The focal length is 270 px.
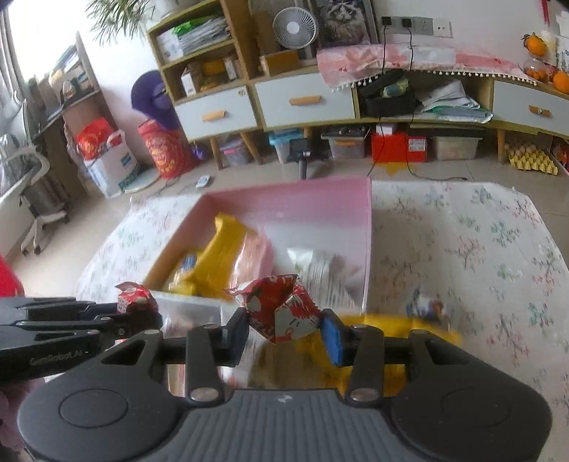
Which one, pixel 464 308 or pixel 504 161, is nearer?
pixel 464 308

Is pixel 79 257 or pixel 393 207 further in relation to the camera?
pixel 79 257

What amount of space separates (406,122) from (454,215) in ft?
2.518

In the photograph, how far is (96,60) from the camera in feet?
3.917

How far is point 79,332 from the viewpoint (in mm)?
113

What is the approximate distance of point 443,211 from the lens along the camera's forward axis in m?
0.324

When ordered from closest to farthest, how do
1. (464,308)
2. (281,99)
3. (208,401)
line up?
(208,401) < (464,308) < (281,99)

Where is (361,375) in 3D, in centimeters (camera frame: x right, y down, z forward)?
(2.0, 3.8, 6.3)

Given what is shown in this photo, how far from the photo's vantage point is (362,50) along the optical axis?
820 mm

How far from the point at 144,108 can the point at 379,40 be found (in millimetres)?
1107

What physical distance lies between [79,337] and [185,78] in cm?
119.6

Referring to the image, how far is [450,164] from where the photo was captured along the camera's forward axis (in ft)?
3.121

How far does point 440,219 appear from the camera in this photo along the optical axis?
31.5 centimetres

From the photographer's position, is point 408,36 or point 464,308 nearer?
point 464,308

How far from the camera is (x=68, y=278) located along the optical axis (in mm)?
1034

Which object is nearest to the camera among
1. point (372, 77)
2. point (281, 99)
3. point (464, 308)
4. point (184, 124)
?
point (464, 308)

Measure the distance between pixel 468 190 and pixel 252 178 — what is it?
95.0cm

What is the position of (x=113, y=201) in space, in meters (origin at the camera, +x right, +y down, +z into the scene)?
(-1.083, -0.204, 1.488)

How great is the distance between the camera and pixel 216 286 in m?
0.273

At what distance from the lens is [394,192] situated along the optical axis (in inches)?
14.90

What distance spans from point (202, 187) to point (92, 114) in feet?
3.695

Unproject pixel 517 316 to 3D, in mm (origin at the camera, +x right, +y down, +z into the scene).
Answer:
(236, 81, 190)

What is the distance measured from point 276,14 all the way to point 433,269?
1.116 metres
